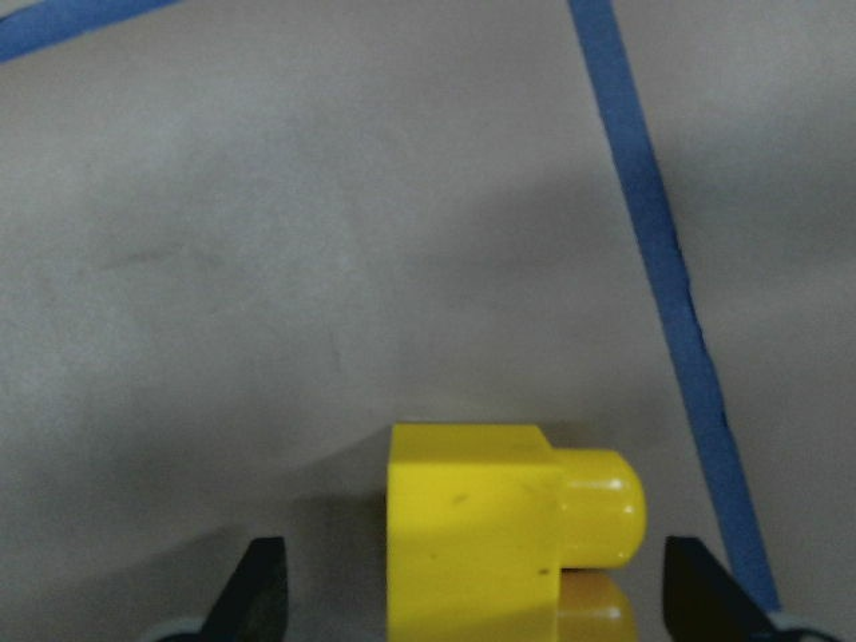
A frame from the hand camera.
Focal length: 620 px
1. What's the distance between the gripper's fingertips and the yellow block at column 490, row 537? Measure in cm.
~3.1 centimetres
